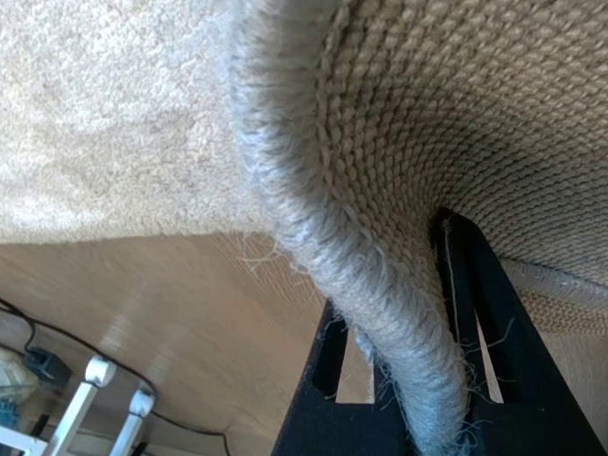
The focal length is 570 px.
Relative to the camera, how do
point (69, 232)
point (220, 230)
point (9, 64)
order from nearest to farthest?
point (9, 64)
point (220, 230)
point (69, 232)

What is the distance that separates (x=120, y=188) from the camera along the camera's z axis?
445 millimetres

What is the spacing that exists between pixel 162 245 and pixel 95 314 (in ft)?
1.046

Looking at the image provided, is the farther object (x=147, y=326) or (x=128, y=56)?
(x=147, y=326)

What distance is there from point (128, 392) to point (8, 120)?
2.864 feet

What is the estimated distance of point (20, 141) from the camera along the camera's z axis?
435 mm

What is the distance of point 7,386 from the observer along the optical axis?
122.1 centimetres

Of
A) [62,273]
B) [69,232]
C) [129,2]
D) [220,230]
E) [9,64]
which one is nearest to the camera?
[129,2]

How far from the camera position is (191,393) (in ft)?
3.378

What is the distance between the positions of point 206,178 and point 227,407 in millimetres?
740

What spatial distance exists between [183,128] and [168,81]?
3.8cm

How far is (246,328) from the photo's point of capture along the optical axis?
64.6 cm

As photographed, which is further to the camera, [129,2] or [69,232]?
[69,232]

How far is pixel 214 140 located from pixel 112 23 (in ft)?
0.278

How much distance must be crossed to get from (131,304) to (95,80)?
41.3 centimetres

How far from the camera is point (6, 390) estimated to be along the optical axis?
1.229 meters

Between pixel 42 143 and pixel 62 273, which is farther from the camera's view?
pixel 62 273

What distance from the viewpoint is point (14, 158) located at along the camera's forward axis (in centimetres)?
46.2

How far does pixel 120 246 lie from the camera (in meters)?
0.570

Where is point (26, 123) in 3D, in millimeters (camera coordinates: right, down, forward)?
(-188, -70, 411)

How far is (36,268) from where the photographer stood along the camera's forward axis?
0.711 metres

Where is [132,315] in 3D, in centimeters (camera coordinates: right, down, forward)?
(-21.8, 11.4, 74.6)

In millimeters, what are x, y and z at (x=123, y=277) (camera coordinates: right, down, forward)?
(-193, 55, 635)
